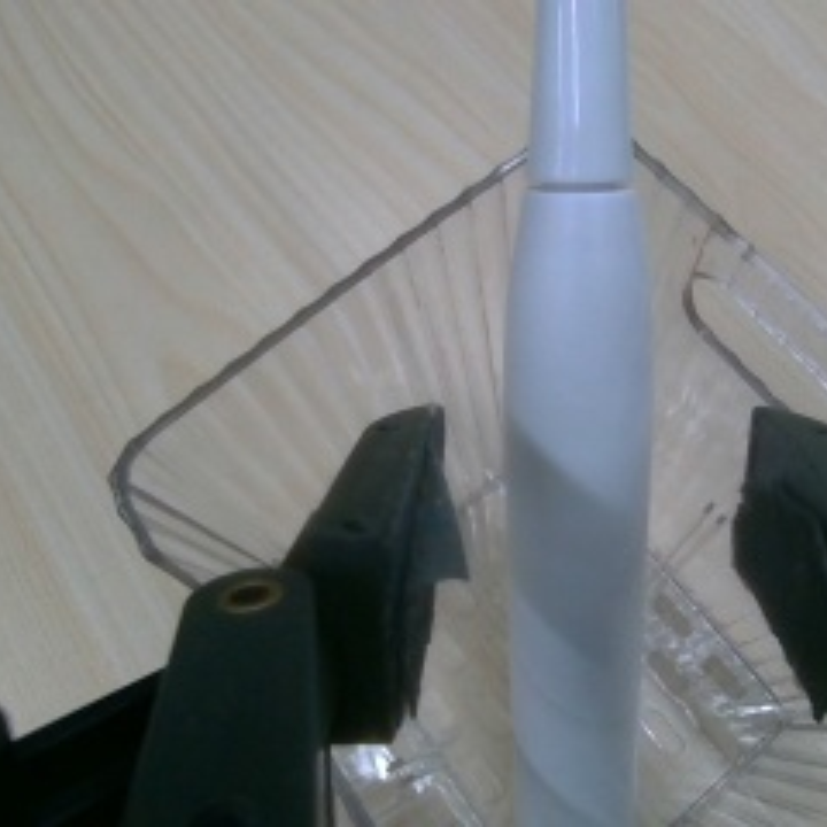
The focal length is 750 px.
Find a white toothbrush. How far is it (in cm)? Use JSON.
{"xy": [580, 373], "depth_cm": 8.5}
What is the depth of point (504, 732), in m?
0.19
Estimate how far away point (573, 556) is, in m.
0.09
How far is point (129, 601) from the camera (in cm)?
20.0
